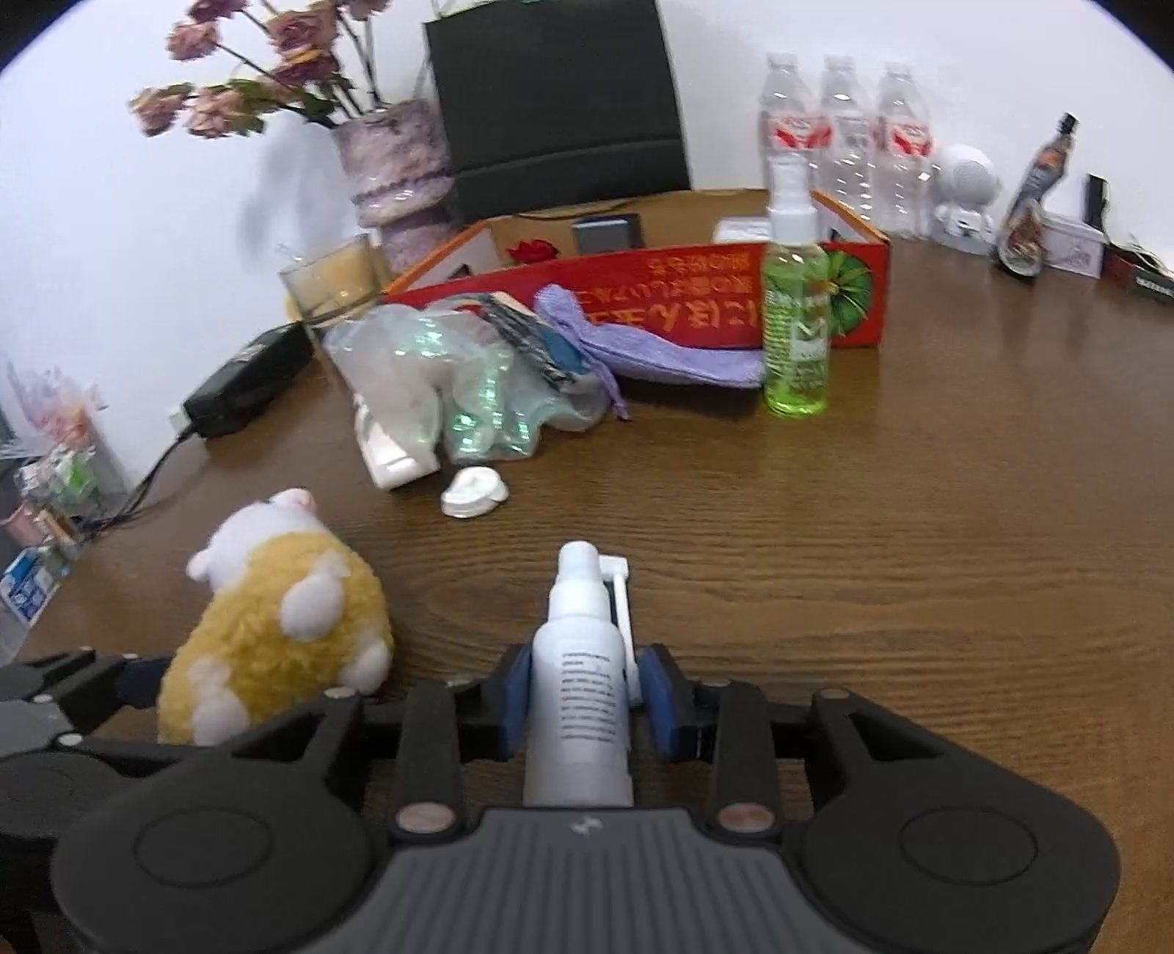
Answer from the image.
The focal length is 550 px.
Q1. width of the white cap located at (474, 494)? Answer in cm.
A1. roughly 3.1 cm

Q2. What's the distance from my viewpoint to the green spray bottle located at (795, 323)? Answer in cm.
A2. roughly 22.2 cm

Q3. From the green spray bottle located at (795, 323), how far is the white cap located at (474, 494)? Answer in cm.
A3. roughly 16.4 cm

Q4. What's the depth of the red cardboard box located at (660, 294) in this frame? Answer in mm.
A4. roughly 298 mm

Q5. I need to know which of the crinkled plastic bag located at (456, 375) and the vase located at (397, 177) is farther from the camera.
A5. the vase

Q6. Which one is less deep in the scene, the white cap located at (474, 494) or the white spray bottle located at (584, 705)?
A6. the white spray bottle

